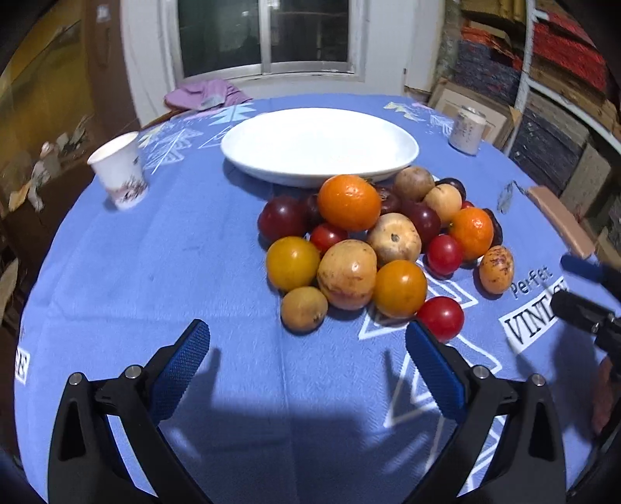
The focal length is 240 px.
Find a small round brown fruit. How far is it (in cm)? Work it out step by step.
Position in the image: (305, 305)
Opposite edges: (280, 309), (327, 309)
Size in pixels = 327 - 280 = 47 px
Real size ≈ 2.8 cm
Depth = focal length · real size / size in pixels = 240 · 2.8 / 47 = 14.3 cm
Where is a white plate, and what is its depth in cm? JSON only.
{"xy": [298, 147], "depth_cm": 31.2}
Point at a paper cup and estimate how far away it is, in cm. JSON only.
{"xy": [115, 163], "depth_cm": 19.4}
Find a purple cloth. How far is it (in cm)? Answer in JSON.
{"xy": [205, 95], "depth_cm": 84.3}
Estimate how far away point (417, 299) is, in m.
0.13
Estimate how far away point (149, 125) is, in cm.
79.3
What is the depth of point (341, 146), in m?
0.32
